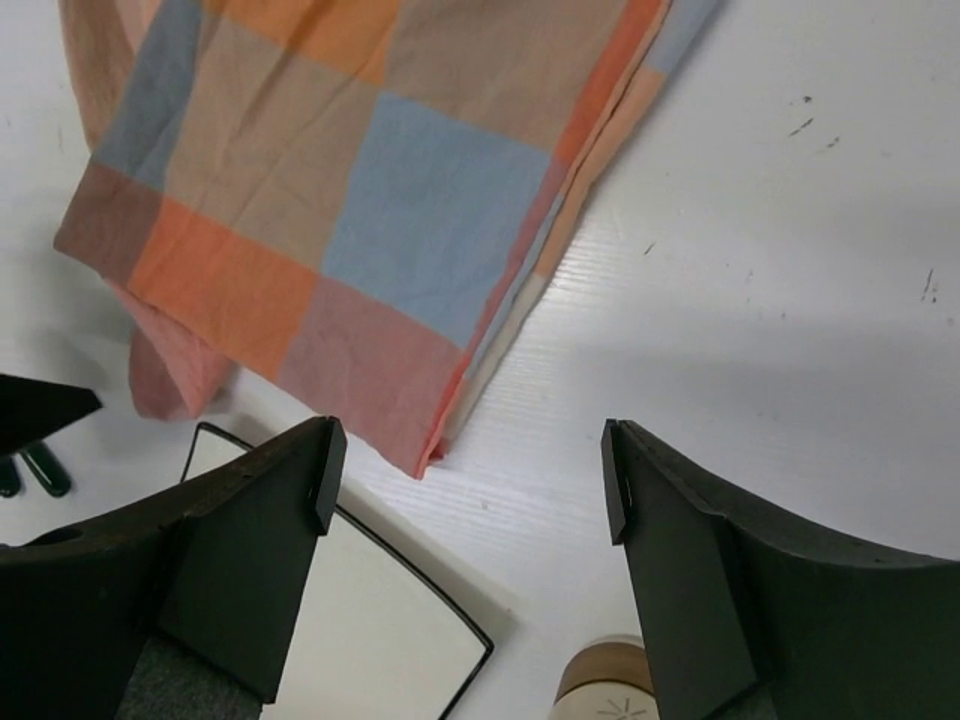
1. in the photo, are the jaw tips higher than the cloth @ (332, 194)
no
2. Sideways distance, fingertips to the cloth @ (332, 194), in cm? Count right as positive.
-8.0
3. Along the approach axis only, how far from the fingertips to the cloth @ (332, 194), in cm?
18.3
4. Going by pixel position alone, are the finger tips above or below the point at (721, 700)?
above
